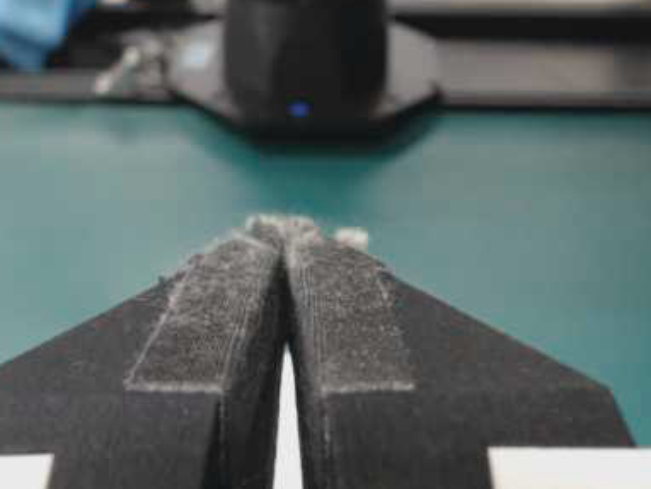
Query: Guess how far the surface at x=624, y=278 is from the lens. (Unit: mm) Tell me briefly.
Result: 650 mm from the camera.
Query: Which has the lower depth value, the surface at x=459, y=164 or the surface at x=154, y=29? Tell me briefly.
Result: The surface at x=459, y=164 is the nearer one.
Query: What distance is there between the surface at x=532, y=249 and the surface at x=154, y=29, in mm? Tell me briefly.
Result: About 396 mm, straight-line.
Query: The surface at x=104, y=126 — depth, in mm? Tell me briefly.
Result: 792 mm.
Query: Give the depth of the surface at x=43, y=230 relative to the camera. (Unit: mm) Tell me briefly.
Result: The surface at x=43, y=230 sits about 684 mm away.
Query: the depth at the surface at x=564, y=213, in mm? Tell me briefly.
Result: 703 mm.
